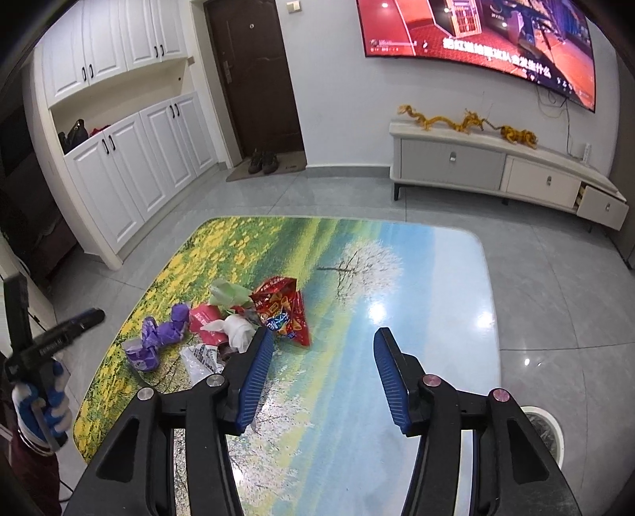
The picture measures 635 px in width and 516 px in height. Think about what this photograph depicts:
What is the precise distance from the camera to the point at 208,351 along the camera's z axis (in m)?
0.227

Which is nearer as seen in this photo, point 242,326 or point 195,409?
point 195,409

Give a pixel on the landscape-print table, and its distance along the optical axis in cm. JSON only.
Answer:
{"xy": [417, 318], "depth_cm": 27.7}

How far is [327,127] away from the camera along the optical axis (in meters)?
1.389

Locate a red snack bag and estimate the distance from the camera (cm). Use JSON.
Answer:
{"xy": [282, 310], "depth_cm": 27.0}

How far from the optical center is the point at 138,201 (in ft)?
4.651

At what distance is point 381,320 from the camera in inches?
11.13

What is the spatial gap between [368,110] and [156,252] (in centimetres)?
163.3

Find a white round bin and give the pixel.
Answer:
(548, 429)

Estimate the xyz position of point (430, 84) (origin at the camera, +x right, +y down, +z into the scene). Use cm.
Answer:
(59.7, -103.7, 97.6)

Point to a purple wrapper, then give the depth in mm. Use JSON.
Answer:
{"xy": [154, 340], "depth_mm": 275}

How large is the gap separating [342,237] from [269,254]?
0.125m

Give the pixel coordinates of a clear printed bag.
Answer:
[201, 359]

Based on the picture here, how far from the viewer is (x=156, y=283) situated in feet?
1.320

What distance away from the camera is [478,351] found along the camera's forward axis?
229mm

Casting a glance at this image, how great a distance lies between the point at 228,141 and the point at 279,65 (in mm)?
928

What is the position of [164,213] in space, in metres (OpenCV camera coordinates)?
(-1.330, -0.474, 1.700)

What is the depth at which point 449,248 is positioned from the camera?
347 mm

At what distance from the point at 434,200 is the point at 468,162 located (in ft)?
1.061

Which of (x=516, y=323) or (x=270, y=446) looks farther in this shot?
(x=516, y=323)

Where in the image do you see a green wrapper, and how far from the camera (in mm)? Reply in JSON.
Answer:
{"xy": [228, 291], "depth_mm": 279}

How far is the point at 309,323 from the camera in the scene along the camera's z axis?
0.974 feet
